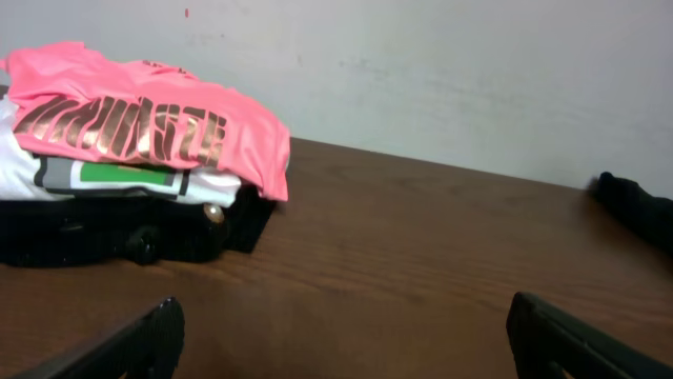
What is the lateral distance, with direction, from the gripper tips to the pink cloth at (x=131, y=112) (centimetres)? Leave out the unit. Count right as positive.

-18.1

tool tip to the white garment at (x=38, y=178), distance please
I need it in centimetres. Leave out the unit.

29.0

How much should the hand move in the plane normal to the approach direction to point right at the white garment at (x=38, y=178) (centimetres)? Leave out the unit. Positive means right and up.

(-23.3, -3.5)

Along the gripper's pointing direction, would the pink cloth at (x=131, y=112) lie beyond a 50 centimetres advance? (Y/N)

N.

